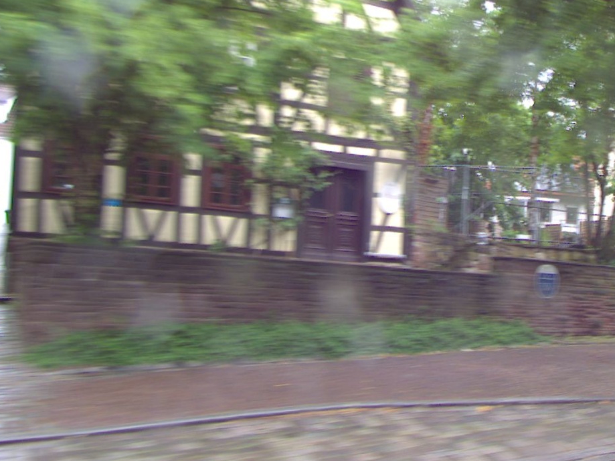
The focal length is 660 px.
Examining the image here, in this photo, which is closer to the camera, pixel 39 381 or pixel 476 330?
pixel 39 381

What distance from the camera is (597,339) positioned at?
35.3 ft

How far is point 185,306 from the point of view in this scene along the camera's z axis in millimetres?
10007

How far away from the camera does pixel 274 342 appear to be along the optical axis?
9.58m

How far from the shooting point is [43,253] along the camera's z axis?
9.43 meters

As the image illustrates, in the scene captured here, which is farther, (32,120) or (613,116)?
(32,120)

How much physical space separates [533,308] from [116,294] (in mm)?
7442

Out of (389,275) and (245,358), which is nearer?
(245,358)

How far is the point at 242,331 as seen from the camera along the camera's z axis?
9.66 m

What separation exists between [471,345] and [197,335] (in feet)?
13.4

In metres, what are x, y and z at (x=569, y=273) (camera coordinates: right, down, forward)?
(5.23, 0.83, 12.57)

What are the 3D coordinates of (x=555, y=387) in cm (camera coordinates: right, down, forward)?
(296, 181, 748)

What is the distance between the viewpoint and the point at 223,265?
33.5ft

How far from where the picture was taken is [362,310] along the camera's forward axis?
11.0m

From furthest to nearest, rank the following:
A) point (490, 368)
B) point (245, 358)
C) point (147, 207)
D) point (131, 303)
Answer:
point (147, 207)
point (131, 303)
point (245, 358)
point (490, 368)

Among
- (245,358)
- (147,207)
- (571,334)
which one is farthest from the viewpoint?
(147,207)

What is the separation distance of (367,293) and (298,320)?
4.36ft

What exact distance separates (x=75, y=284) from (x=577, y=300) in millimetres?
9064

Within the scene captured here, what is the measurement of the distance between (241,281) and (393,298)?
261 cm

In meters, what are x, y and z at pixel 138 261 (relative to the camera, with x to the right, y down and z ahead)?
(-2.34, 0.44, 9.83)

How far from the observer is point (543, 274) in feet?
40.4

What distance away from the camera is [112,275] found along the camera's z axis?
9.73 m

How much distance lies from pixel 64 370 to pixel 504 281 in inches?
298
